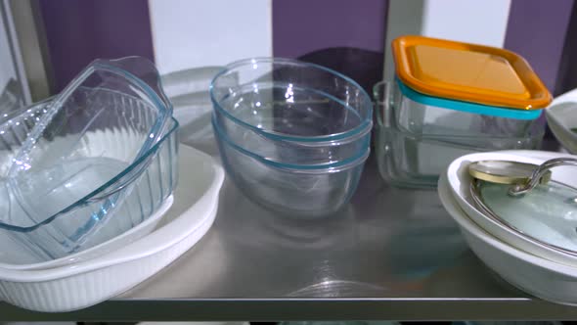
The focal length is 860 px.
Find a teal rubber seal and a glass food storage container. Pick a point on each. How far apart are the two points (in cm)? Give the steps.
Teal rubber seal: at (467, 105), depth: about 101.5 cm
Glass food storage container: at (454, 107), depth: about 101.9 cm
Offset in the image plane: about 1.5 cm
Depth offset = 101.9 - 101.5 = 0.4 cm
Total distance = sqrt(offset in the image plane^2 + depth offset^2) = sqrt(1.5^2 + 0.4^2) = 1.6 cm
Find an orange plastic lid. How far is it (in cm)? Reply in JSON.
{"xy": [468, 73], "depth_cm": 106.9}
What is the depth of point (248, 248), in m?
1.01
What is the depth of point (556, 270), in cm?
87.1
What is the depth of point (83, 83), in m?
1.07
